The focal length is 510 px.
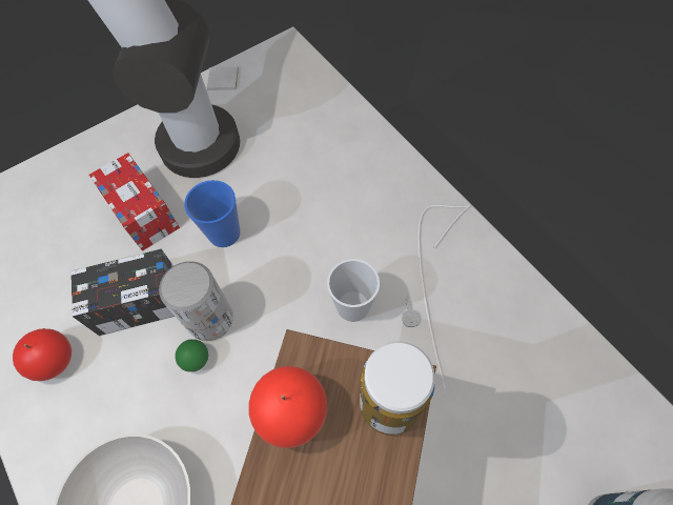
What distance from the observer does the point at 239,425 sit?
0.657 m

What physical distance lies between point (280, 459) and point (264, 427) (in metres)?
0.061

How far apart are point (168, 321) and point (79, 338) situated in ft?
0.409

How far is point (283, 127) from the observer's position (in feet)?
2.890

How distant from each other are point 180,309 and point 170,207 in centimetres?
26.2

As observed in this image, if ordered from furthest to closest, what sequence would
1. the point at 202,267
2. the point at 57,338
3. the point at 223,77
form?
the point at 223,77
the point at 57,338
the point at 202,267

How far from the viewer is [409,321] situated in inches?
27.98

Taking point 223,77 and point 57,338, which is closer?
point 57,338

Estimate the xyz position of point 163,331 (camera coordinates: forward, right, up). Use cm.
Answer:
(71.8, -24.2, -11.1)

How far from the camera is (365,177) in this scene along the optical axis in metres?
0.829

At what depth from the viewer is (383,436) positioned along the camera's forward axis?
0.507m

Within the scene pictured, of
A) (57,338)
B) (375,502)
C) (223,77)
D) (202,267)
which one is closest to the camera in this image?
(375,502)

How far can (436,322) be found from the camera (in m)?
0.713

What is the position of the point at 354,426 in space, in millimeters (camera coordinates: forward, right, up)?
(512, 18, -174)

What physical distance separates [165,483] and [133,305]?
0.223 m

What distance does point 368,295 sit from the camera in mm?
712

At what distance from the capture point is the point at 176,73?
2.128 ft

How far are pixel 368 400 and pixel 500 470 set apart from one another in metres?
0.301

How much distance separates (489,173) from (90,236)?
55.10 inches

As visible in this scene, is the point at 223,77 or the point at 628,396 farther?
the point at 223,77

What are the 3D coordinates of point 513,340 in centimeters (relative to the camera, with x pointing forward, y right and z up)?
(69.8, 24.1, -11.9)

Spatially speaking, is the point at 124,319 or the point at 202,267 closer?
the point at 202,267

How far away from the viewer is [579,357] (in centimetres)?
68.5
